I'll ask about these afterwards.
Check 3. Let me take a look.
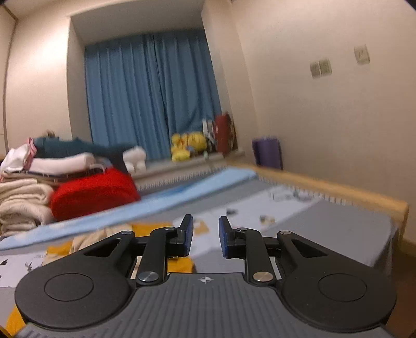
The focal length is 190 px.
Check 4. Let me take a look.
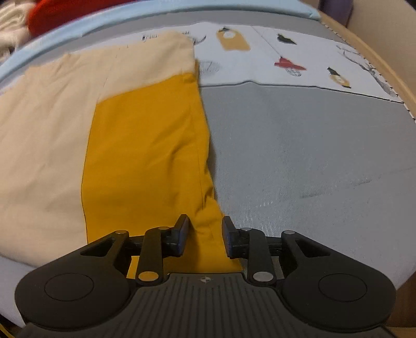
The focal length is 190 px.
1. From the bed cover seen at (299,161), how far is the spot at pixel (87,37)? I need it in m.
roughly 0.700 metres
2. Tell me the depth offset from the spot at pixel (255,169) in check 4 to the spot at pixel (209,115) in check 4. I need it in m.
It's 0.036 metres farther away.
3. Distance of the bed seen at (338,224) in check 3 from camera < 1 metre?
Yep
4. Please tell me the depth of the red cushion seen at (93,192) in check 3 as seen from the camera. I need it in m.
About 0.976 metres.
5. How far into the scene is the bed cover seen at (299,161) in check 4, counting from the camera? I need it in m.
Depth: 0.214 metres.
